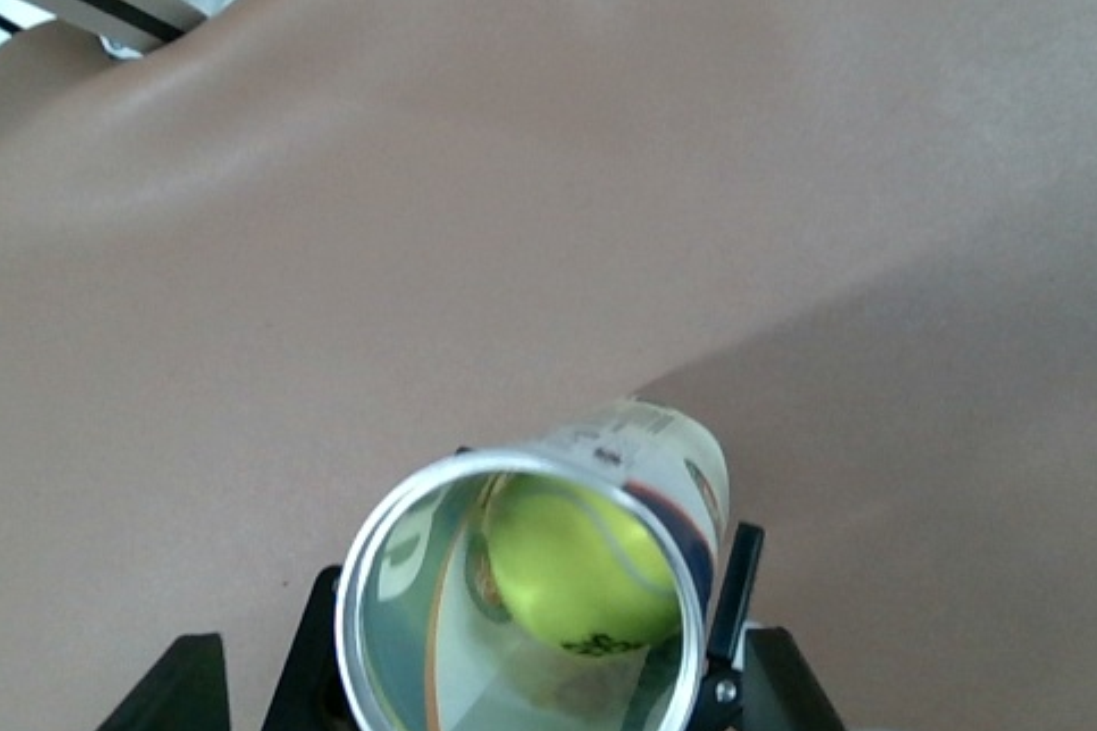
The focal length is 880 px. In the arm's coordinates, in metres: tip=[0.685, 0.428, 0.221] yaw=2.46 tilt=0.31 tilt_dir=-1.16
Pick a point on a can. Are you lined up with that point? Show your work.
Can: at (525, 729)
Going straight down, the gripper lands at: (532, 598)
Gap right in the picture ≈ 0.002 m
Gap up in the picture ≈ -0.026 m
Picture right, in the arm's axes = (cos(yaw), sin(yaw)) = (cos(2.46), sin(2.46)) = (-0.777, 0.630)
Picture up, in the arm's axes = (-sin(yaw), cos(yaw)) = (-0.630, -0.777)
Move = gap right × picture right + gap up × picture up = 0.002 × (-0.777, 0.630) + (-0.026) × (-0.630, -0.777) = (0.015, 0.021) m
New position = tip + move = (0.685, 0.428) + (0.015, 0.021) = (0.700, 0.449) m
Distance to move = √(0.015² + 0.021²) = 0.026 m
Lined up (within 0.02 m)? 0.026 ≥ 0.02, so no
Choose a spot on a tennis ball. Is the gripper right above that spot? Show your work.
Tennis ball: at (580, 573)
Going straight down, the gripper lands at: (532, 598)
Gap right in the picture ≈ 0.011 m
Gap up in the picture ≈ 0.006 m
Picture right, in the arm's axes = (cos(yaw), sin(yaw)) = (cos(2.46), sin(2.46)) = (-0.777, 0.630)
Picture up, in the arm's axes = (-sin(yaw), cos(yaw)) = (-0.630, -0.777)
Move = gap right × picture right + gap up × picture up = 0.011 × (-0.777, 0.630) + 0.006 × (-0.630, -0.777) = (-0.012, 0.002) m
New position = tip + move = (0.685, 0.428) + (-0.012, 0.002) = (0.673, 0.430) m
Distance to move = √((-0.012)² + 0.002²) = 0.012 m
Lined up (within 0.02 m)? 0.012 < 0.02, so yes
